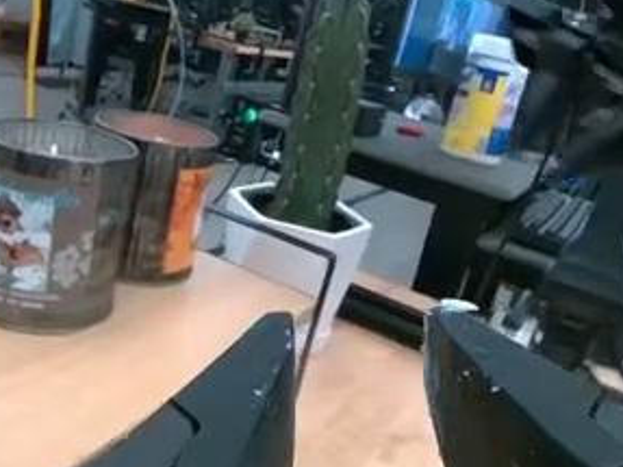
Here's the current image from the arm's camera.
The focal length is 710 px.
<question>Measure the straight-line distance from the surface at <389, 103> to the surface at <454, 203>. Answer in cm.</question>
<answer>About 29.4 centimetres.</answer>
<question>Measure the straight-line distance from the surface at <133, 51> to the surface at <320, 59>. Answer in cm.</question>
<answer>About 409.6 centimetres.</answer>
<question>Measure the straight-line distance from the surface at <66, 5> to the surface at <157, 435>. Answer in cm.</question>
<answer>About 500.6 centimetres.</answer>
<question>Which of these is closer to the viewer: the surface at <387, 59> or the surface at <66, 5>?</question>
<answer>The surface at <387, 59>.</answer>
